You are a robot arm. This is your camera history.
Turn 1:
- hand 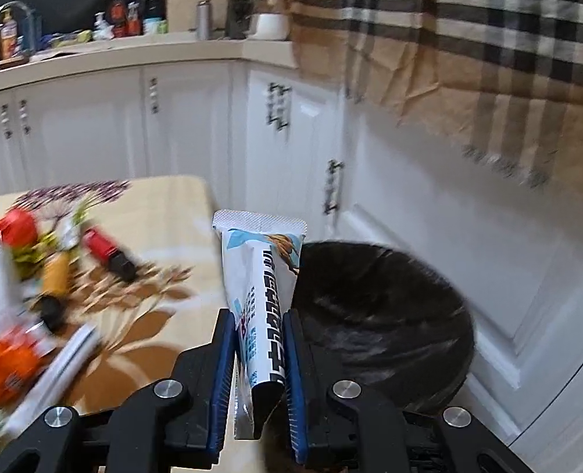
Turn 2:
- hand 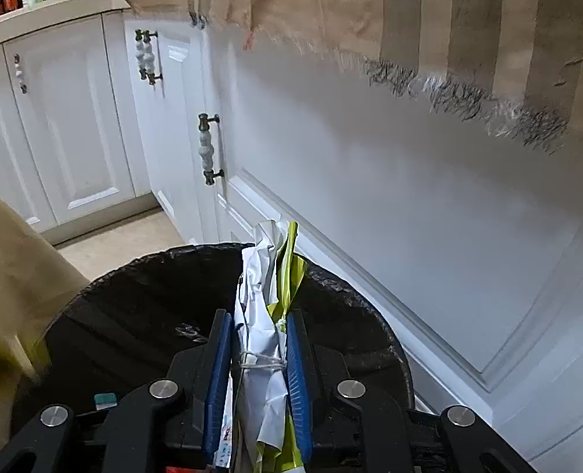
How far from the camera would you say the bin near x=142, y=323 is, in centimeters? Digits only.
29.1
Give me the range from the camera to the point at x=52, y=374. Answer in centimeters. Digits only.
21.2
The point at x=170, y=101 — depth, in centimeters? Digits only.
64.8
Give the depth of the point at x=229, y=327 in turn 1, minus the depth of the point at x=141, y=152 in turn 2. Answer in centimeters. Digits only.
-95.3
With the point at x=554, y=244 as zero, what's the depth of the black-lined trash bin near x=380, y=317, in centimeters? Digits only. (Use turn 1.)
16.1
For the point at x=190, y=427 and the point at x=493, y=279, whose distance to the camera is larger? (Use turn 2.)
point at x=493, y=279
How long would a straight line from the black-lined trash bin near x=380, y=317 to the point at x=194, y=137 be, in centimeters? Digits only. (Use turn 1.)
92.3
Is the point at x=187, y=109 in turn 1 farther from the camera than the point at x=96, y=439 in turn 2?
Yes.
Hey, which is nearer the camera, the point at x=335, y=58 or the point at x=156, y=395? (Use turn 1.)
point at x=156, y=395
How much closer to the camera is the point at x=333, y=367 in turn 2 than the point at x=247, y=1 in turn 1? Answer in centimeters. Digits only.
114.5
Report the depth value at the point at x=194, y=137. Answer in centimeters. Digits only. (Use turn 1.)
114.8
